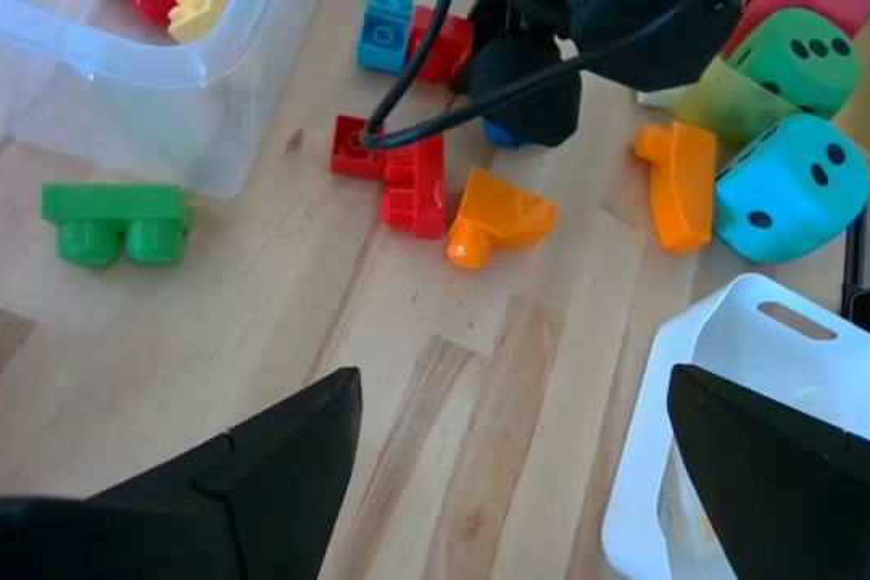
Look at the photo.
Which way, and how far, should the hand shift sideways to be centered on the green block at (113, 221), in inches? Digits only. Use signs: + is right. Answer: -8.0
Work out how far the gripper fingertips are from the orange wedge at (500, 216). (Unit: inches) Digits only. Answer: 9.3
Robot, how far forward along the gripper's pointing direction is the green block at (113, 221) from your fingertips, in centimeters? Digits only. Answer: 17.6
